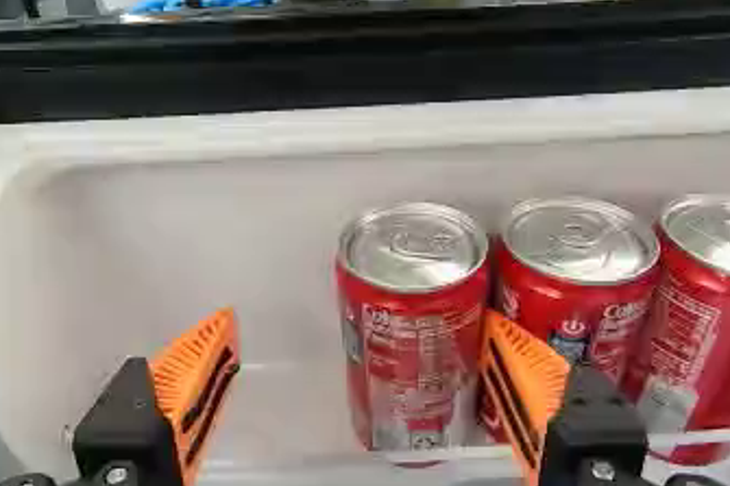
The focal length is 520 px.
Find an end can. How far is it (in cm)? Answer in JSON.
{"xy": [415, 334], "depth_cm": 17.8}
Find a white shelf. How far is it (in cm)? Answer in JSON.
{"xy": [123, 229], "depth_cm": 21.2}
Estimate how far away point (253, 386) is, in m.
0.252
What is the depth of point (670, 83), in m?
0.184
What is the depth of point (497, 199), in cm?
20.6
